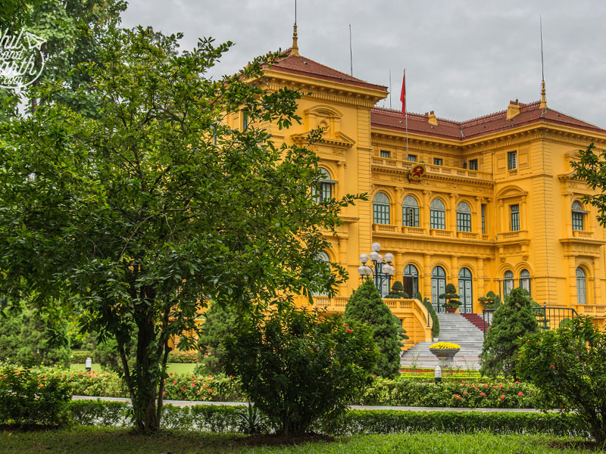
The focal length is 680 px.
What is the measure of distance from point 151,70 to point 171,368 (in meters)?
16.7

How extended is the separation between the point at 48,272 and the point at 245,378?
3265 millimetres

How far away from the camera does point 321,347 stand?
33.4 feet

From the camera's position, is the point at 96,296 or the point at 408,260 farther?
the point at 408,260

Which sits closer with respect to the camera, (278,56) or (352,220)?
(278,56)

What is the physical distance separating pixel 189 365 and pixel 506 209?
80.8 feet

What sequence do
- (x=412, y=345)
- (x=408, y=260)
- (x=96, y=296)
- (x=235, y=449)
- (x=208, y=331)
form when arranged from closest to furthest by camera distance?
1. (x=96, y=296)
2. (x=235, y=449)
3. (x=208, y=331)
4. (x=412, y=345)
5. (x=408, y=260)

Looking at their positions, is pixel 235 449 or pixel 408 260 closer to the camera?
pixel 235 449

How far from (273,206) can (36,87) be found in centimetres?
401

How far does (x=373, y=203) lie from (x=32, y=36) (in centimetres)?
2074

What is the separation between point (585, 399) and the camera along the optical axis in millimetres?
9730

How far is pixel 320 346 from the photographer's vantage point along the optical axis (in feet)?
33.5

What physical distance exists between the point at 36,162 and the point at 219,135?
2576 mm

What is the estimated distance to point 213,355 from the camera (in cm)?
1929

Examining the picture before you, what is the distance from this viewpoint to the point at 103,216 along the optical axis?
8644mm

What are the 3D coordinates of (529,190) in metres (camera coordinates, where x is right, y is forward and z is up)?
(13.89, 41.49, 2.25)

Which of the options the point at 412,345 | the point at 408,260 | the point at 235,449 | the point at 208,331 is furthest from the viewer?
the point at 408,260

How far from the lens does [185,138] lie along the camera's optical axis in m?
9.78

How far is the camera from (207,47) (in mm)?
10339

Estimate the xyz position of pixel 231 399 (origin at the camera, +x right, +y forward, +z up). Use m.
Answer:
(-1.73, 16.64, -4.19)

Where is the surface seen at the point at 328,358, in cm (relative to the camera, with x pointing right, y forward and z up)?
(38, 1017, -195)

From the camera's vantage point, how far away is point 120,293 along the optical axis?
297 inches

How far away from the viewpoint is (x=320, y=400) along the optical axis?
10.0 meters
